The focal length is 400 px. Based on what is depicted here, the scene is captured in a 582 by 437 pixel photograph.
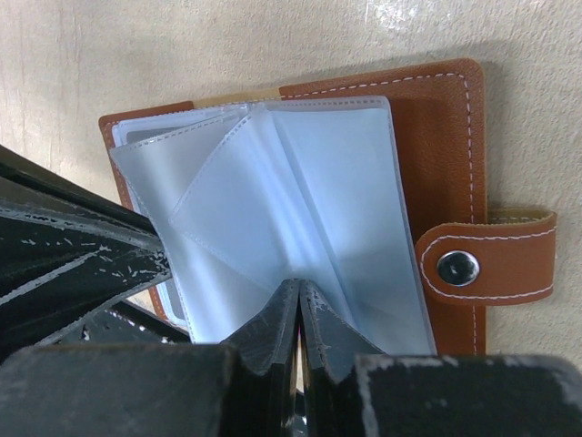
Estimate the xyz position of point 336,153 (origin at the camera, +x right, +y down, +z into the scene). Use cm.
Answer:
(1.3, -1.9, 11.4)

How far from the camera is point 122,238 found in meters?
0.133

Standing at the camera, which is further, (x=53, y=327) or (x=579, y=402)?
(x=53, y=327)

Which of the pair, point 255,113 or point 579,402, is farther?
point 255,113

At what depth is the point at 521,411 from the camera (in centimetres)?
3.0

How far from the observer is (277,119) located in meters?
0.123

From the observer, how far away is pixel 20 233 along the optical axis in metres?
0.114

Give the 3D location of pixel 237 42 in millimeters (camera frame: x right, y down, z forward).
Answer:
(-18, -59, 135)

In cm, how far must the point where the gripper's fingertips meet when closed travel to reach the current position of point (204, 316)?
3.8

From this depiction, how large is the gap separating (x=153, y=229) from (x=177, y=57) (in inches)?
2.57

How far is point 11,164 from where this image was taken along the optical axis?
11.8 cm

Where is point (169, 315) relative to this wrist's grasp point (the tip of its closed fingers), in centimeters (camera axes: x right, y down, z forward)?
(-6.8, 2.4, 6.5)

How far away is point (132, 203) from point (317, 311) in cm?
12.2

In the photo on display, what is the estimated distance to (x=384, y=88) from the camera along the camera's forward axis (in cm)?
10.5

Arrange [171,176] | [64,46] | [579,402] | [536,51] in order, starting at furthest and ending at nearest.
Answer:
[64,46] > [171,176] > [536,51] > [579,402]

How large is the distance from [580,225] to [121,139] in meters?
0.170

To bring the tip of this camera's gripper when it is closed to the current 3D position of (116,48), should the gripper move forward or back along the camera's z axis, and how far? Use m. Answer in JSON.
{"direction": "forward", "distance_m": 0.019}

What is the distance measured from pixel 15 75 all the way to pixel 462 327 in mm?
246

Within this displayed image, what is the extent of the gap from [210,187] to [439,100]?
0.080 m

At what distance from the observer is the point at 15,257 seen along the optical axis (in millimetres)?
117

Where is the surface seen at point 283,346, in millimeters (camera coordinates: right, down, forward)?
(-2, 27, 82)

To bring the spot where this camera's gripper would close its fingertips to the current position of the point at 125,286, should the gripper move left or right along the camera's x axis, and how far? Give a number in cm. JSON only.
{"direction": "left", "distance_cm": 6.3}

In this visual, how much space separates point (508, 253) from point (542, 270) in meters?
0.010

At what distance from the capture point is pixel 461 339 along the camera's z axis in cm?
11.9

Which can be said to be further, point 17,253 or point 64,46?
point 64,46

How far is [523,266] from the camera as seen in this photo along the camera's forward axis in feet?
0.303

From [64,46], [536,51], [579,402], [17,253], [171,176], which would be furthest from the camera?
[64,46]
